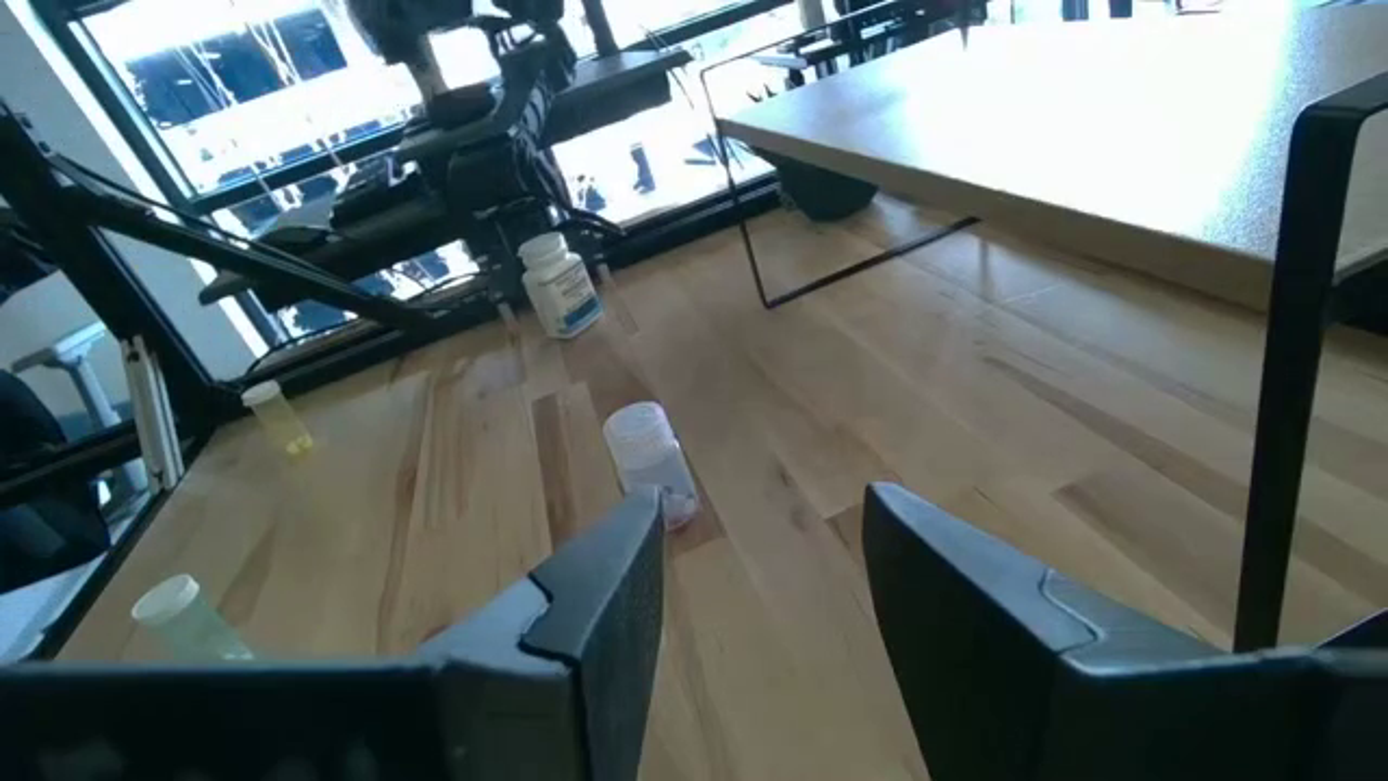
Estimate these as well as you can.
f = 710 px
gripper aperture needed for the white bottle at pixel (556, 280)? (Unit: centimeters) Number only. 5.4
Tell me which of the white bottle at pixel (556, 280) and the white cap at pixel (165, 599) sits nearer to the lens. white cap
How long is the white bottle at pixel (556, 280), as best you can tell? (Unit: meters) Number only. 0.087
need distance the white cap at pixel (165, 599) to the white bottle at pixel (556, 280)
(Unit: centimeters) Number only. 35.5
